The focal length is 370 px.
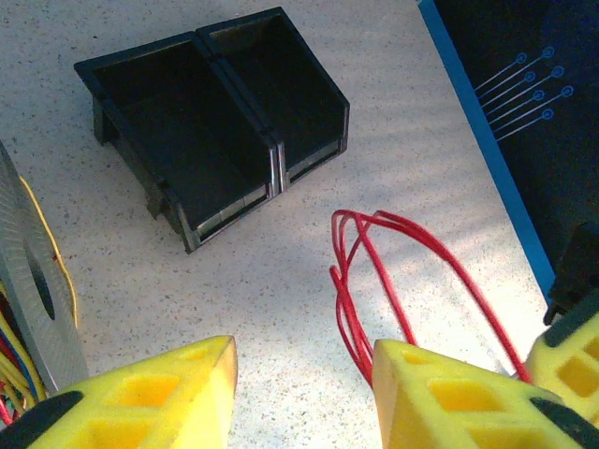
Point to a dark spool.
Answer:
(28,299)

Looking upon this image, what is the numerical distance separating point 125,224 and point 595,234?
356 mm

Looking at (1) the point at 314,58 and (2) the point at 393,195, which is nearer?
(1) the point at 314,58

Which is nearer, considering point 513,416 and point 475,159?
point 513,416

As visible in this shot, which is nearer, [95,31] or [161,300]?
[161,300]

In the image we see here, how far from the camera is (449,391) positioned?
2.81 inches

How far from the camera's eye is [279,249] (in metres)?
0.42

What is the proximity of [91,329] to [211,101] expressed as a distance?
25.1 cm

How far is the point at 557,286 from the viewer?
168 millimetres

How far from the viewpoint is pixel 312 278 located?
428mm

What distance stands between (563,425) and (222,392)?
6.3 cm

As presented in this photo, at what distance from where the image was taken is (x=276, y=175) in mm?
385

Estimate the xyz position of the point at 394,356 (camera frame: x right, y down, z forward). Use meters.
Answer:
(0.020, 0.029, 0.078)

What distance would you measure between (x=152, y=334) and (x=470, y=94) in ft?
2.30

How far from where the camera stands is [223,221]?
1.200ft

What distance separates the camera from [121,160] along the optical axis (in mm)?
369

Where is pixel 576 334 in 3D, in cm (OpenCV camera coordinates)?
(9.2, 3.7, 12.0)

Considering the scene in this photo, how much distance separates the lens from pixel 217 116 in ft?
1.29
